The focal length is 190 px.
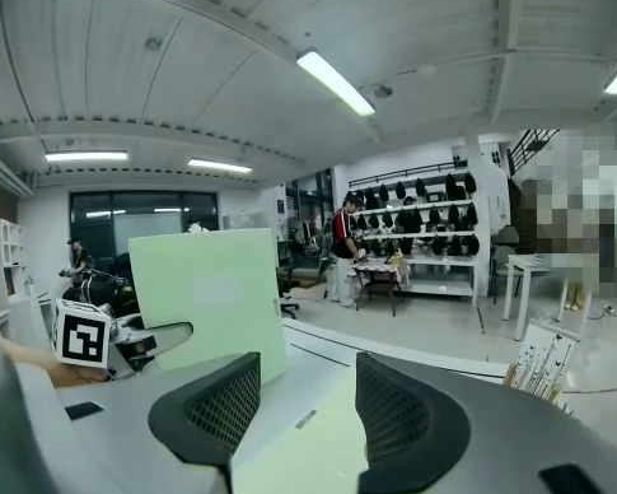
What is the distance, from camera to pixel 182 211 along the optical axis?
4.380m

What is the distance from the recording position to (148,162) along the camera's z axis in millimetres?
3068

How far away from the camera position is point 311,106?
241.6cm

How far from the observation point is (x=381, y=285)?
2652 mm

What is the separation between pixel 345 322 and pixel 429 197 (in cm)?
217.9

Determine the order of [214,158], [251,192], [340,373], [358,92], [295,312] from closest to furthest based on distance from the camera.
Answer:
[340,373], [358,92], [295,312], [214,158], [251,192]

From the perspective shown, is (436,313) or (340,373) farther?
(436,313)

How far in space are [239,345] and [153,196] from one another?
5227mm

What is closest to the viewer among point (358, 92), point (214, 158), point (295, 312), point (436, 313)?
point (358, 92)

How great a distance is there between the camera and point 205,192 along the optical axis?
4822mm

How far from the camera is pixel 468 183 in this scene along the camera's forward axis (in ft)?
6.854

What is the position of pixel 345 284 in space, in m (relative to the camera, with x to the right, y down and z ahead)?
(0.549, 0.558, 2.790)

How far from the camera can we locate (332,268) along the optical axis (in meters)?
3.004

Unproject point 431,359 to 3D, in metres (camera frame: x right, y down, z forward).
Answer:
(0.287, 0.258, 0.357)

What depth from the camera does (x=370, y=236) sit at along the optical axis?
309.1 cm

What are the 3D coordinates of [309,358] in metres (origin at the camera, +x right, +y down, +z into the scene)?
(0.003, 0.285, 0.447)

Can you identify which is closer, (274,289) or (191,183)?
(274,289)

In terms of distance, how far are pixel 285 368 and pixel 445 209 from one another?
3047 millimetres

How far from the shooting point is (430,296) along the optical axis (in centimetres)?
274.7

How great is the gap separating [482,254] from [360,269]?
78.36 inches

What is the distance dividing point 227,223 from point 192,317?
4.845 metres

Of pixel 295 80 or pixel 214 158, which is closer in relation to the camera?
pixel 295 80

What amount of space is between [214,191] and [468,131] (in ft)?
19.013
